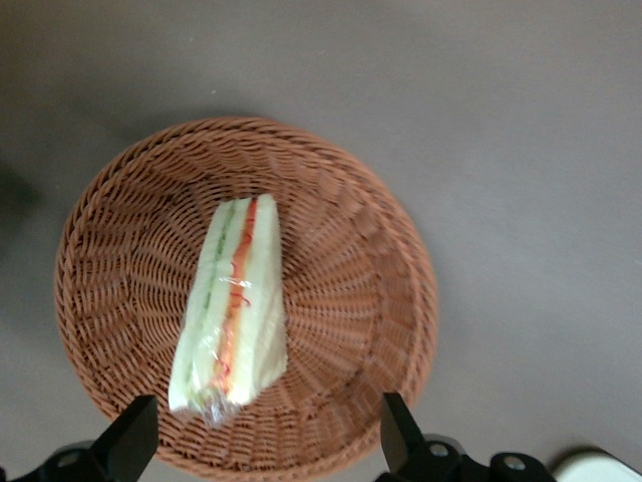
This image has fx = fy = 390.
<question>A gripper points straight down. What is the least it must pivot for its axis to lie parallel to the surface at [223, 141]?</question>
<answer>29°</answer>
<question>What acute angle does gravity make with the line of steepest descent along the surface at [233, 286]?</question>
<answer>49°</answer>
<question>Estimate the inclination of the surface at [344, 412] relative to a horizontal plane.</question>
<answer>56°</answer>
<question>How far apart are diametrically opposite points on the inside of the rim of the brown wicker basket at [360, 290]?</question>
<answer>27.0 centimeters</answer>
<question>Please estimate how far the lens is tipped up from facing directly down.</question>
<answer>12°</answer>
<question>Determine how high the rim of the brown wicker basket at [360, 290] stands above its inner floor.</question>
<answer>4.3 centimeters</answer>
